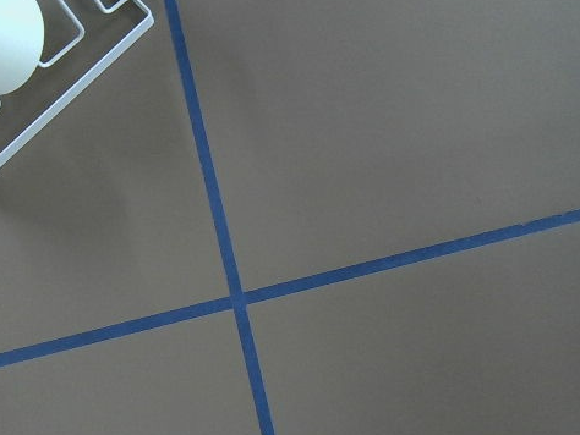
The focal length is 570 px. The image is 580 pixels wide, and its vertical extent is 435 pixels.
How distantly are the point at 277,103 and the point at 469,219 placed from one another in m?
0.179

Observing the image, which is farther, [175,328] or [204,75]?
[204,75]

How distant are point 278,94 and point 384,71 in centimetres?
8.9

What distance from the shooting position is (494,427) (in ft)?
1.410

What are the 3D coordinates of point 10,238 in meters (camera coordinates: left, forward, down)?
(0.215, 0.436, 0.016)

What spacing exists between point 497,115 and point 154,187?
0.924 ft

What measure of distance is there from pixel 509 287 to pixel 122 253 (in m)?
0.302

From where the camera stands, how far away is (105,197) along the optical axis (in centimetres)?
44.3

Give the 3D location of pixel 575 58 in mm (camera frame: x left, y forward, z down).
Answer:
(-237, 476, -133)

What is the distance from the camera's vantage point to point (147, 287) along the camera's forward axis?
0.435 m

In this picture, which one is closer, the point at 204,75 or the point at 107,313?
the point at 107,313

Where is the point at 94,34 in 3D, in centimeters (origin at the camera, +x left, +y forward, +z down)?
(15.7, 45.9, -14.7)

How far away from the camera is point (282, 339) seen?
43.3 cm

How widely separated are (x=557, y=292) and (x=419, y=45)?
22.7cm

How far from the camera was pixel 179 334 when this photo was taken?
0.431 meters

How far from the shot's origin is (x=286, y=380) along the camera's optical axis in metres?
0.429

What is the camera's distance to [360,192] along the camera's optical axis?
452 mm

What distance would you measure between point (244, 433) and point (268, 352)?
6.2 cm

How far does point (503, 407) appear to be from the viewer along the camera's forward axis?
1.417 ft

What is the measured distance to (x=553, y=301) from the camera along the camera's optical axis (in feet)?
1.461

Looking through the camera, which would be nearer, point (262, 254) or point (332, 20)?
point (262, 254)
